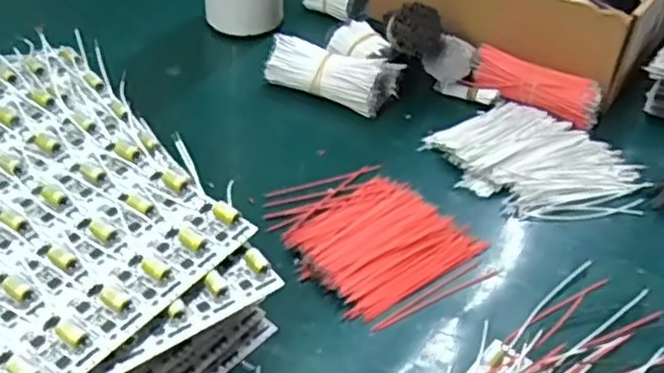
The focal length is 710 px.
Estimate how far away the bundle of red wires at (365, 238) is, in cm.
42.6
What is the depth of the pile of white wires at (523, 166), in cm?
48.4
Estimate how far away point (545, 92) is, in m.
0.510
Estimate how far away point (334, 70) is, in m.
0.510
